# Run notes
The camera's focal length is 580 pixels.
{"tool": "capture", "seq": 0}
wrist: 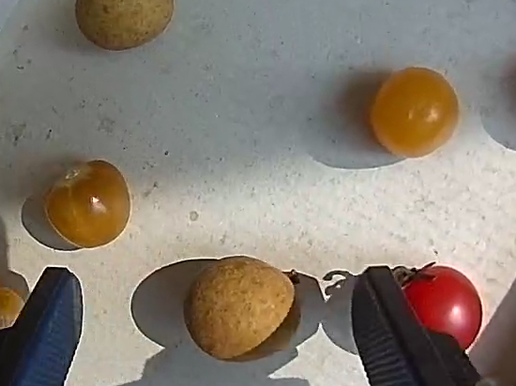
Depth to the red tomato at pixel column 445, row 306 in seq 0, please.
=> 11.3 cm
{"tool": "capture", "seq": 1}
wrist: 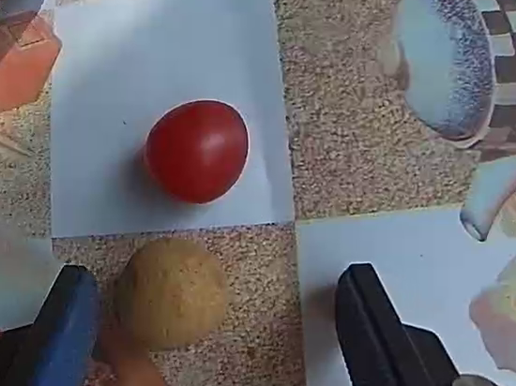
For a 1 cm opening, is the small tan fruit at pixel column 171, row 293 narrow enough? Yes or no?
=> no
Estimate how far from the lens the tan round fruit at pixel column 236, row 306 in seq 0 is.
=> 12.2 cm
